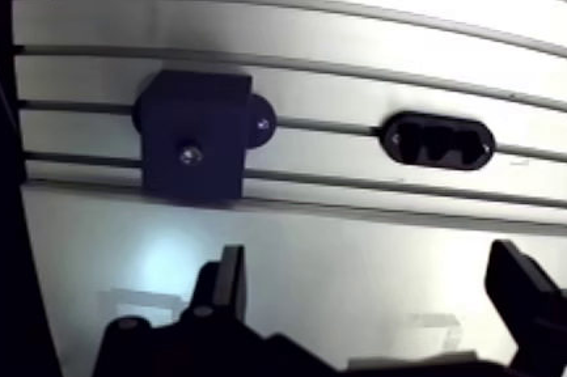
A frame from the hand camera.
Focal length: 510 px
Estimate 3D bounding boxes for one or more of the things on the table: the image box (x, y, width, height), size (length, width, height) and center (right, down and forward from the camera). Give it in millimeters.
- black oval plastic part: [378, 111, 118, 59]; [101, 42, 23]; [132, -40, 407] mm

